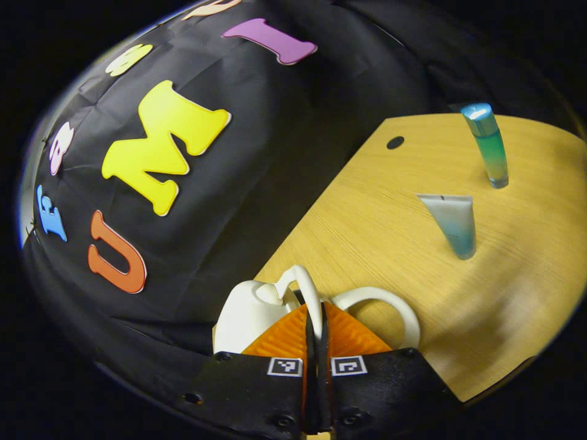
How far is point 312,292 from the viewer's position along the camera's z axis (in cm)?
12.9

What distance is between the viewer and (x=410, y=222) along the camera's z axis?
0.28 metres

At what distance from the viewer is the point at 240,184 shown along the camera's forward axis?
1.614 feet

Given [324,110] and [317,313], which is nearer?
[317,313]

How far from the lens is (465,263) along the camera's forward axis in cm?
16.7

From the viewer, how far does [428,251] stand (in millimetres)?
224

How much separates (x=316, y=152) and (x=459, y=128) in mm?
388

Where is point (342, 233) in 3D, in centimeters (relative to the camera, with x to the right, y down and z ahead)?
(10.5, 3.4, 40.2)

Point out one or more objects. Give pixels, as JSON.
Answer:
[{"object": "pale blue tube", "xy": [455, 223]}, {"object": "teal bottle", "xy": [489, 145]}, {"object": "white case", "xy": [246, 315]}, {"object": "wooden table", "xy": [527, 256]}]

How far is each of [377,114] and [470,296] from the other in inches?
23.53

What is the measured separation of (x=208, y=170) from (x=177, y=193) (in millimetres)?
116

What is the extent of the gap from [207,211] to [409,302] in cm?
51.5

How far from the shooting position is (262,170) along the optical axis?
1.610 ft

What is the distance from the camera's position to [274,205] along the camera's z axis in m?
0.54

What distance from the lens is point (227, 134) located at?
1.430ft

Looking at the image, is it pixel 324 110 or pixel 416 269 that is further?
pixel 324 110

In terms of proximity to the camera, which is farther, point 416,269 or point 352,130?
point 352,130

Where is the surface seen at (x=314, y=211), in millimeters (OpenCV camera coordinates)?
(60, -27, 553)
